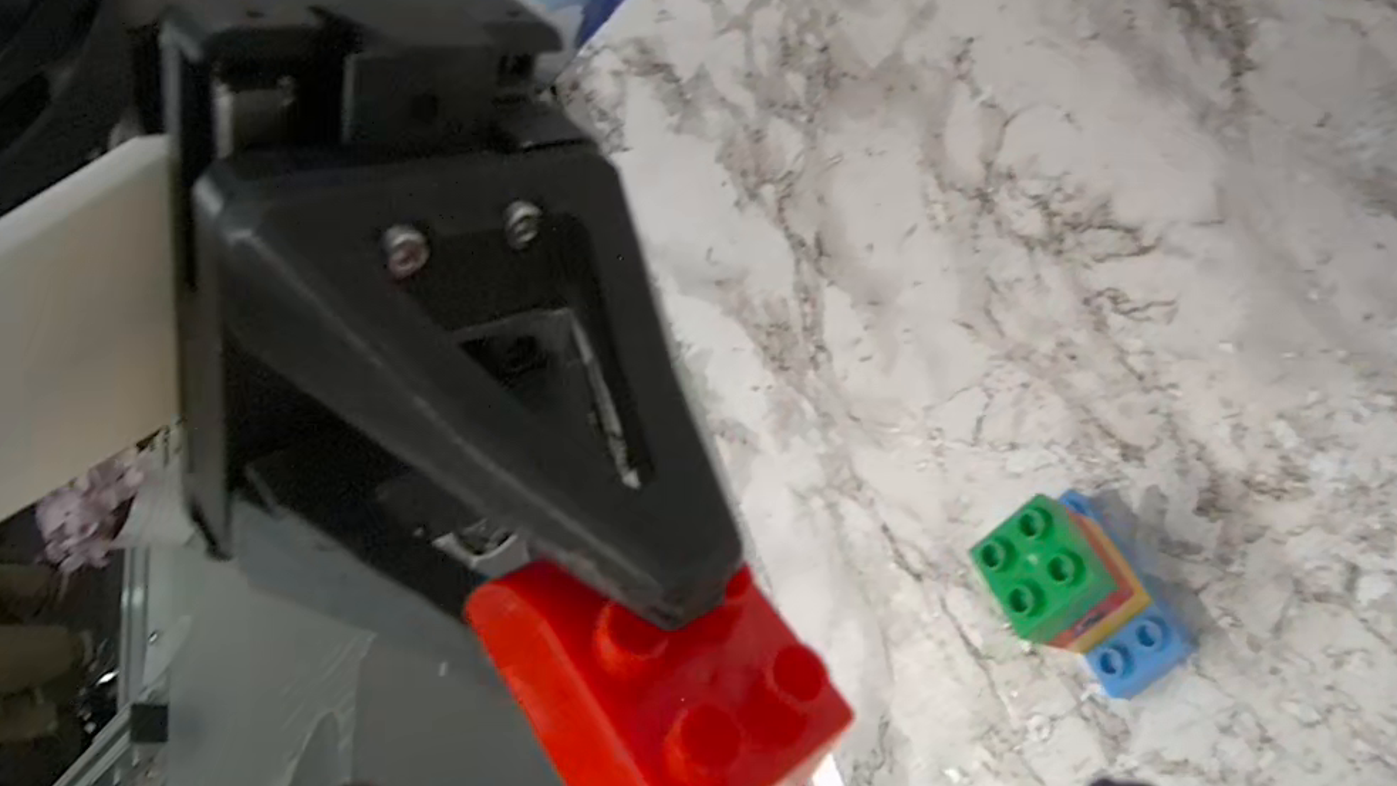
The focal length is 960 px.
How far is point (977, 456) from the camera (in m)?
0.413
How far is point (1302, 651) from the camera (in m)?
0.320
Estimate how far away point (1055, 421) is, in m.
0.397
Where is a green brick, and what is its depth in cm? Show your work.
Location: (1040, 569)
Opposite edges: (995, 599), (1088, 539)
Apparent span = √((1088 - 995)² + (599 - 539)²) = 111 px
Actual span ≈ 3.4 cm
Depth = focal length × actual span / apparent span = 960 × 3.4 / 111 = 29.4 cm
